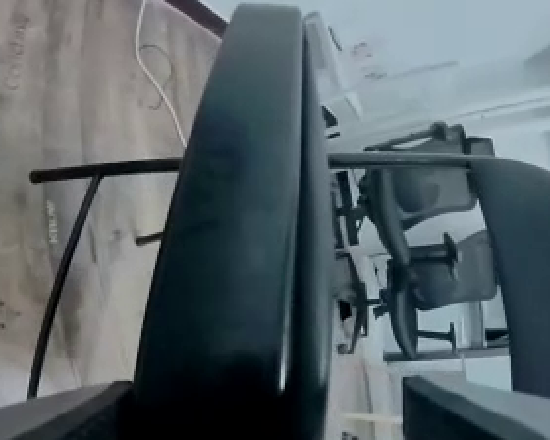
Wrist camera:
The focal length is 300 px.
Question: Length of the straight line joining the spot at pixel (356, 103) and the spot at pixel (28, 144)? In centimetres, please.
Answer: The 3D distance between the spot at pixel (356, 103) and the spot at pixel (28, 144) comes to 127.4 centimetres.

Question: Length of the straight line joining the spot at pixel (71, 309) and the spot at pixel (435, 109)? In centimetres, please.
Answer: The 3D distance between the spot at pixel (71, 309) and the spot at pixel (435, 109) comes to 219.2 centimetres.

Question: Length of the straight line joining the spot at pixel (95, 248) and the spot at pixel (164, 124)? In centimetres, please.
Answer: The 3D distance between the spot at pixel (95, 248) and the spot at pixel (164, 124) comes to 44.7 centimetres.

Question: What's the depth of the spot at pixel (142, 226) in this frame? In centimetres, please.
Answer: The spot at pixel (142, 226) sits 73.8 centimetres from the camera.

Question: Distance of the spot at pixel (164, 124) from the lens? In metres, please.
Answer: The spot at pixel (164, 124) is at a depth of 0.870 metres.

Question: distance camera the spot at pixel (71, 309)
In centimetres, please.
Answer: The distance from the camera to the spot at pixel (71, 309) is 53.2 centimetres.

